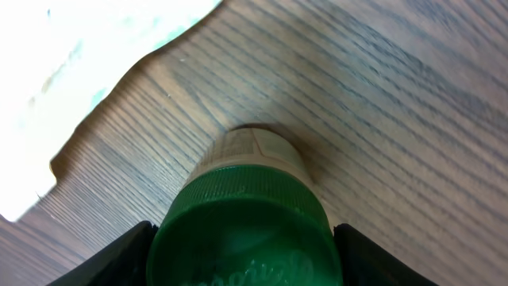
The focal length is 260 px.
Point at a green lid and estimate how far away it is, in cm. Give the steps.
Pixel: (244, 234)
Edges: (160, 225), (328, 225)
Size in the image = 328 - 160 = 168 px
True size ≈ 5.1 cm
Distance from the camera = focal length * true size / size in the image = 260 * 5.1 / 168 = 7.9 cm
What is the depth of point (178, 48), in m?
0.156
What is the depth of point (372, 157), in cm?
15.3
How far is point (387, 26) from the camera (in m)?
0.135
